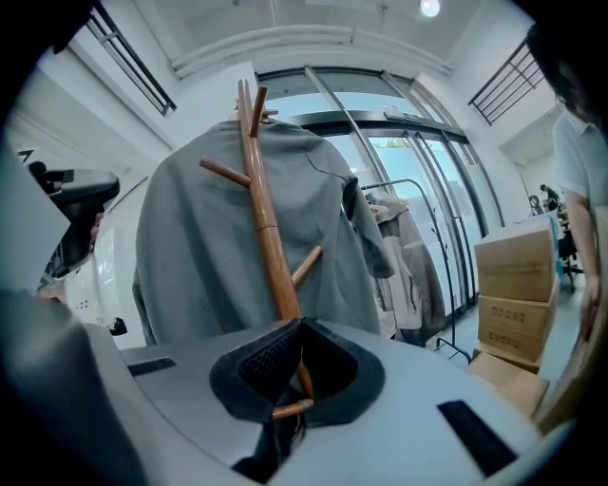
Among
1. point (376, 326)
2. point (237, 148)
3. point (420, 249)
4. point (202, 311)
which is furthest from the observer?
point (420, 249)

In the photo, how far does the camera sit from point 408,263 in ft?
2.08

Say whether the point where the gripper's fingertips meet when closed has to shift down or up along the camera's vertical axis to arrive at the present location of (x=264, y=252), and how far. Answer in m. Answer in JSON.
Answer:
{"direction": "up", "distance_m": 0.042}

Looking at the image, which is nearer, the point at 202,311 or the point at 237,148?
the point at 202,311

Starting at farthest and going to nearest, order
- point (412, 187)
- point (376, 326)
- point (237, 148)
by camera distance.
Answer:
point (412, 187)
point (376, 326)
point (237, 148)

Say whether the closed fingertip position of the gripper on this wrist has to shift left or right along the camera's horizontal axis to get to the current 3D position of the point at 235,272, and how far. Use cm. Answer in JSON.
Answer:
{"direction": "left", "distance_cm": 9.3}

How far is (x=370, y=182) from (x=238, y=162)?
1.40 m

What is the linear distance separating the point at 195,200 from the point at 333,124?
178.3cm

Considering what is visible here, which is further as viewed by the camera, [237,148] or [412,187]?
[412,187]

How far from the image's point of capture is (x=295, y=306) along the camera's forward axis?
0.20 m

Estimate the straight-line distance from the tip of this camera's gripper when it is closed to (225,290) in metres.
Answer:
0.13

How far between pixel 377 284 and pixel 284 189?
0.90m

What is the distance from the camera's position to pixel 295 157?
11.58 inches

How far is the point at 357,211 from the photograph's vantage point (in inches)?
12.81

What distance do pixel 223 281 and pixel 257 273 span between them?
5.0 centimetres

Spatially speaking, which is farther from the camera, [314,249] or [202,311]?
[314,249]

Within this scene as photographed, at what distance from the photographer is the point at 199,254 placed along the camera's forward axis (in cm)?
18.0

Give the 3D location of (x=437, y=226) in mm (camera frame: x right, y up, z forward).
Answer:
(963, 138, 812)

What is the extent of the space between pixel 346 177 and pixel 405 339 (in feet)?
4.54

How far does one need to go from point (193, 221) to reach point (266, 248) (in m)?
0.12

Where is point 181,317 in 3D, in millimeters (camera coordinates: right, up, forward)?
(-174, -103, 154)

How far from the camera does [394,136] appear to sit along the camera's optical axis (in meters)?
1.36

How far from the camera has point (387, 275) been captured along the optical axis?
32.3 cm

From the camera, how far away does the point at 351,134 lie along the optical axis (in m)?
1.34

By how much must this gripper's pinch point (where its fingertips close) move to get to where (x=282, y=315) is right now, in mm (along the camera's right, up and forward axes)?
(-24, -48, 85)

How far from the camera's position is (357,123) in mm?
1316

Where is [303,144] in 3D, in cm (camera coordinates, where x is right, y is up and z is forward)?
(-0.2, 24.5, 30.6)
